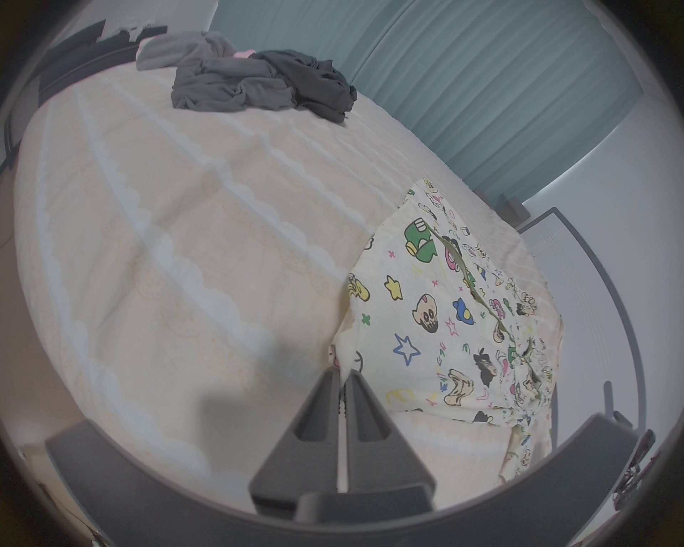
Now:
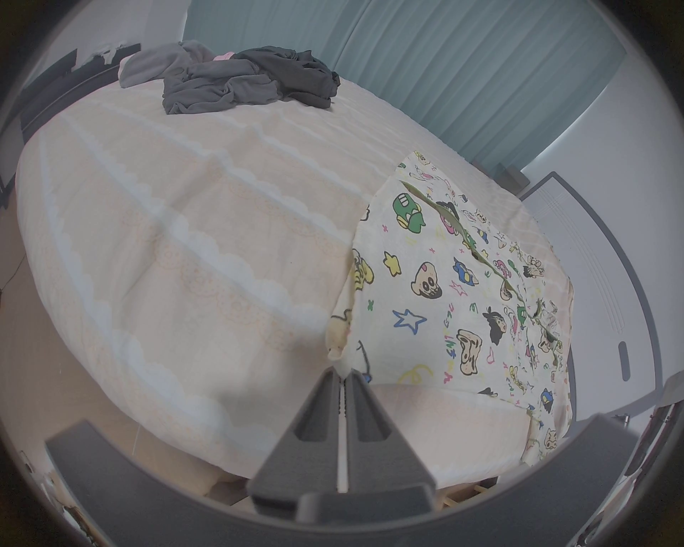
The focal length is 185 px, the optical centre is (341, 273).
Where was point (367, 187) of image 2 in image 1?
[372, 217]
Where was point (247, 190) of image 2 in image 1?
[242, 212]
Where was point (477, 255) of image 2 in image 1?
[475, 294]
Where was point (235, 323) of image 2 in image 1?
[216, 370]
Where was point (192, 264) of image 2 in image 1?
[173, 296]
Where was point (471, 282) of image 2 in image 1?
[468, 320]
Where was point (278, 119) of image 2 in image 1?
[288, 130]
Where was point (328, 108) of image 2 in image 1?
[341, 123]
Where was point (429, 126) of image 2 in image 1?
[437, 151]
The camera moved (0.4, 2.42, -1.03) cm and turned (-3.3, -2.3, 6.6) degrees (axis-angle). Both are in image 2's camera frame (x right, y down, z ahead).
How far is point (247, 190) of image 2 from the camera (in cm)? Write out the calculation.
Same point in image 1: (242, 212)
Lens distortion: too large to triangulate
Depth ~ 13.7 cm
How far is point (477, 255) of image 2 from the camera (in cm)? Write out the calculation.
Same point in image 1: (475, 294)
Lens distortion: too large to triangulate
Depth ~ 25.5 cm
